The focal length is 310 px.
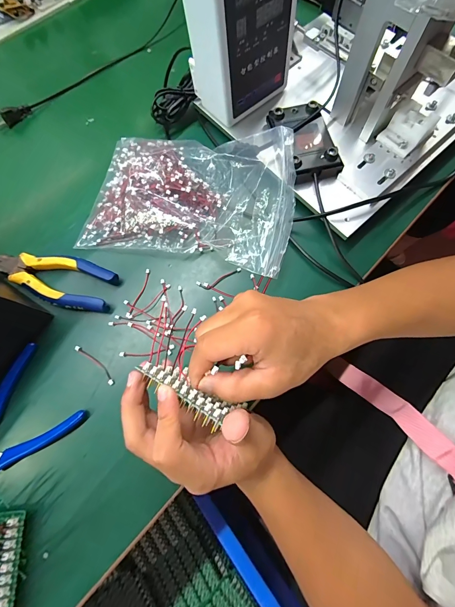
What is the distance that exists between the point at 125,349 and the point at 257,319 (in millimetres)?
187

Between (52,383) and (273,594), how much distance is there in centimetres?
39.7

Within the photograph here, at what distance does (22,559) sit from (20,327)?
0.653ft

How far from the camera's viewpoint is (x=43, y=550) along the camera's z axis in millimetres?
310

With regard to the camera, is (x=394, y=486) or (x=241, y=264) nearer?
(x=241, y=264)

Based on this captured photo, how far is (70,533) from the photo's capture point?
313mm

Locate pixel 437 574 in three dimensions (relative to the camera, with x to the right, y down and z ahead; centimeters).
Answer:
(18.4, 22.7, 30.8)

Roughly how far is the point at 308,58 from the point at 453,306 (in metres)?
0.377

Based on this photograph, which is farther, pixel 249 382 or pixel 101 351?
pixel 101 351

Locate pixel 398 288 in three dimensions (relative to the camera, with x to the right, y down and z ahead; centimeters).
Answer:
(15.6, -1.9, 27.4)

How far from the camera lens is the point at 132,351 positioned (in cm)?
33.9

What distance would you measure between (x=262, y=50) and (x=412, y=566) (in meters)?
0.589

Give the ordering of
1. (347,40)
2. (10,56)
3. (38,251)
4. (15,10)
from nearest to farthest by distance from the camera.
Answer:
(347,40) < (15,10) < (10,56) < (38,251)

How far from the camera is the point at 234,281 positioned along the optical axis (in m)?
0.350

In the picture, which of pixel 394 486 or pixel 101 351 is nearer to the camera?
pixel 101 351

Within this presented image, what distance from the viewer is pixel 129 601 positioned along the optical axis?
501mm

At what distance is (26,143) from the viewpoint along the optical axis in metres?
0.725

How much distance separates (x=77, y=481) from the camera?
0.321 m

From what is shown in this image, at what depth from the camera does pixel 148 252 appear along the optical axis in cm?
36.2

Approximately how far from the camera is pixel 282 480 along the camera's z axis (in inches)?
10.98

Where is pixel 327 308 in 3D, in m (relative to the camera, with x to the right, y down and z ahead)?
(0.082, -0.001, 0.251)

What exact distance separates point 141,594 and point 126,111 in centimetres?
91.9

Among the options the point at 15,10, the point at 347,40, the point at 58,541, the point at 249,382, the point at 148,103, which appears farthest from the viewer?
the point at 148,103
